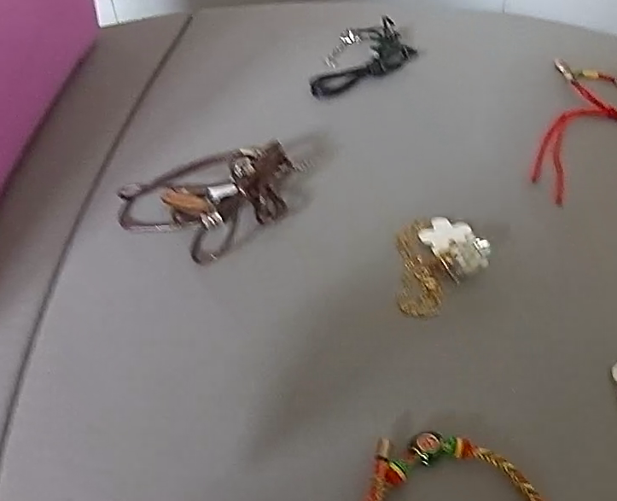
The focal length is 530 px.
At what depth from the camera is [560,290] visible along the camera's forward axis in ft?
0.553

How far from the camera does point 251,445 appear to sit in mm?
141

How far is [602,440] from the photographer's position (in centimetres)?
13.2

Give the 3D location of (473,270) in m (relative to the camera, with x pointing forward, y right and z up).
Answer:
(0.174, 0.056, -0.006)

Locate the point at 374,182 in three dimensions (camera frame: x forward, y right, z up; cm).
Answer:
(20.8, 2.6, 2.8)

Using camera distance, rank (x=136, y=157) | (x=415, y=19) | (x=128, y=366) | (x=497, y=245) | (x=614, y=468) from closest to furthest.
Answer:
(x=614, y=468) → (x=128, y=366) → (x=497, y=245) → (x=136, y=157) → (x=415, y=19)

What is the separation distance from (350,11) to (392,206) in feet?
0.618

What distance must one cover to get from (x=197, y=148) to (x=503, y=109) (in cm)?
14.5

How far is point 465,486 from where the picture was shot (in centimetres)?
12.8

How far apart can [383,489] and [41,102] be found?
0.256 m

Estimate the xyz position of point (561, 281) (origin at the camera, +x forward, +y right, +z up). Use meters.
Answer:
(0.171, 0.090, -0.008)

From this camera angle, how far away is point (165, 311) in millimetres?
174

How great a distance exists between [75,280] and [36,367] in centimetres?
3.8

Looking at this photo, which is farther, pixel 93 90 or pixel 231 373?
pixel 93 90

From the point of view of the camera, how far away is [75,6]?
276mm

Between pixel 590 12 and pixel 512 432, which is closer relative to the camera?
pixel 512 432

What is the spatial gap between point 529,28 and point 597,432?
273 mm

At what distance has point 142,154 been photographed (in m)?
0.234

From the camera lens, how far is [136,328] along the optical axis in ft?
0.562

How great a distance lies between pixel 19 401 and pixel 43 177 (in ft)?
0.393

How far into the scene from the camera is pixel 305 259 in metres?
0.184

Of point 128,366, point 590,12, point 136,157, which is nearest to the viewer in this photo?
point 128,366
